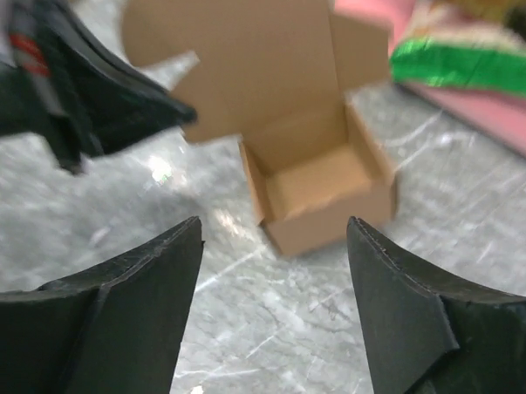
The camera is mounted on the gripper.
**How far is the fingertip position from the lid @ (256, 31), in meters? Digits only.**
0.153

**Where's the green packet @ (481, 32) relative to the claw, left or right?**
right

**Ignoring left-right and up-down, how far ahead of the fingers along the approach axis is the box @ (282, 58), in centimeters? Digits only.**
15.8

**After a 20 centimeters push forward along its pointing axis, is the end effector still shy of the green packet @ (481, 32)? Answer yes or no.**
yes

